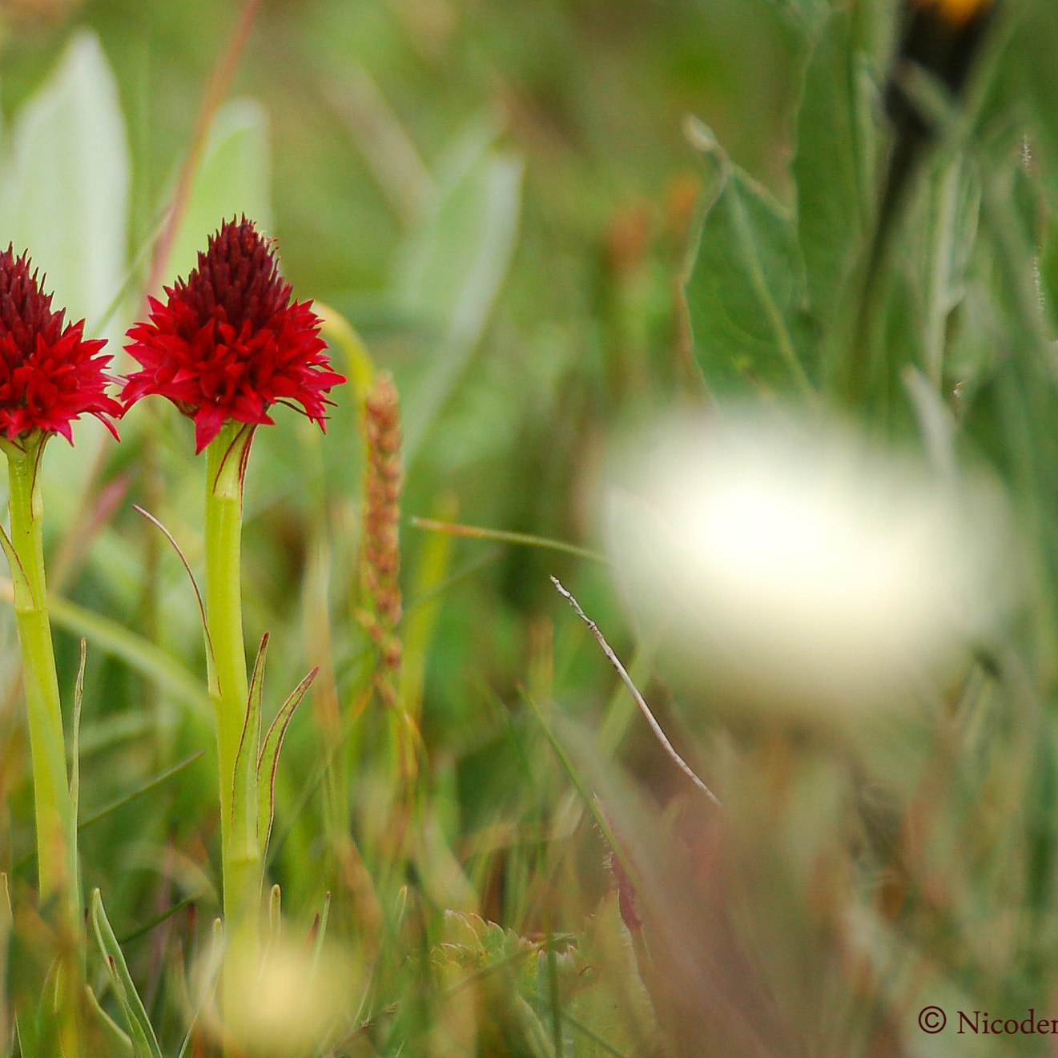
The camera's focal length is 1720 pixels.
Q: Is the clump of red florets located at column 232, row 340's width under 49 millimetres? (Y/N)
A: Y.
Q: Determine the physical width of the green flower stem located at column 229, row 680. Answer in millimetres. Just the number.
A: 4
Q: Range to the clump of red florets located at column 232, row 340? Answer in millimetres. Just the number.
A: 164
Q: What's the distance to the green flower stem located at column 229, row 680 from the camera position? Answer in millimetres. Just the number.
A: 175
